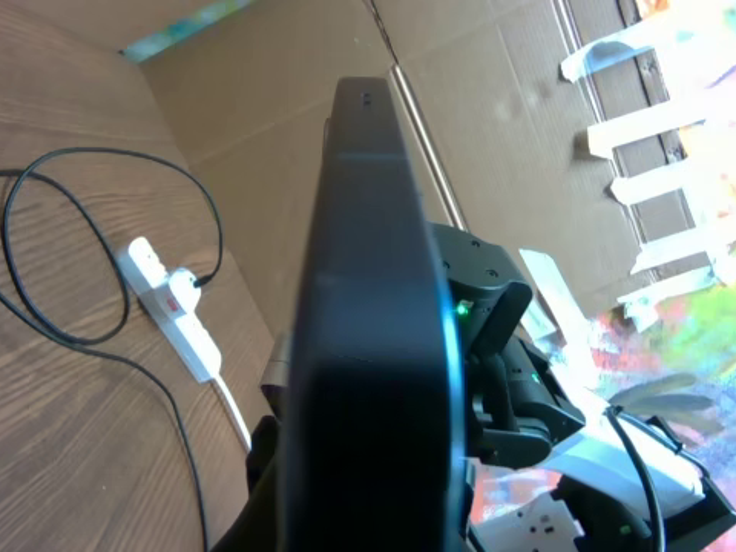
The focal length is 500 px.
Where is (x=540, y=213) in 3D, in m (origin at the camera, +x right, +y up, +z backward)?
(0.328, 0.119, -0.985)

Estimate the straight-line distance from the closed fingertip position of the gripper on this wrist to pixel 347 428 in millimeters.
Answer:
50

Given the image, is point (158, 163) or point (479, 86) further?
point (479, 86)

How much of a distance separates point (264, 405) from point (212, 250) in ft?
0.967

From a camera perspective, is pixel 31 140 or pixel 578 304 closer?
pixel 31 140

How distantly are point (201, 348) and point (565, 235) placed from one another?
71.6cm

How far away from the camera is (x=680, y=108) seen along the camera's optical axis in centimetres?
94.7

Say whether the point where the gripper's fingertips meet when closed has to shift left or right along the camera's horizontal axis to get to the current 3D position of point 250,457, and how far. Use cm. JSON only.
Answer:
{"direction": "left", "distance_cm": 4.5}

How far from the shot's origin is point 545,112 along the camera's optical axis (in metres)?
0.943

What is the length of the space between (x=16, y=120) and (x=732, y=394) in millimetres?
1318

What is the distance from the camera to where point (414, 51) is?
3.010 ft

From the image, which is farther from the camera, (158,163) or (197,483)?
(158,163)

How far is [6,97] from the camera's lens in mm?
495

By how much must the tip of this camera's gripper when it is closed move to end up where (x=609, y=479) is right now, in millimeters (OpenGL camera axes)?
(187, -117, -288)

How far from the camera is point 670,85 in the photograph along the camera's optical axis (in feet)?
3.076

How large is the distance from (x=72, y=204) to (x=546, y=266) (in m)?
0.832

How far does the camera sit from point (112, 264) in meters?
0.563

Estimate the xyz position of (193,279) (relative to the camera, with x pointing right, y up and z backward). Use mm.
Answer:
(-224, -5, -624)

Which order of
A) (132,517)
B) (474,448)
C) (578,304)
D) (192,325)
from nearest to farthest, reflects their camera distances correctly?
(474,448) → (132,517) → (192,325) → (578,304)

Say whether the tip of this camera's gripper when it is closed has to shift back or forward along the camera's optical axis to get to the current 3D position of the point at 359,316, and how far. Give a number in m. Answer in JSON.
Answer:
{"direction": "back", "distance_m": 0.042}

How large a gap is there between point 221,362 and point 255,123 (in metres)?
0.480

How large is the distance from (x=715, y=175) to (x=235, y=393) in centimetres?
95.0

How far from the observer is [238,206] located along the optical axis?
988 millimetres

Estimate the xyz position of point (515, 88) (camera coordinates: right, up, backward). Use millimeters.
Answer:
(268, 343, -933)

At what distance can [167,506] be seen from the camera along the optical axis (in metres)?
0.486

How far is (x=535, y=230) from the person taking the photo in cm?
99.2

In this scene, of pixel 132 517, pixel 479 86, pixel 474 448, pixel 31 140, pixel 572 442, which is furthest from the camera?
pixel 479 86
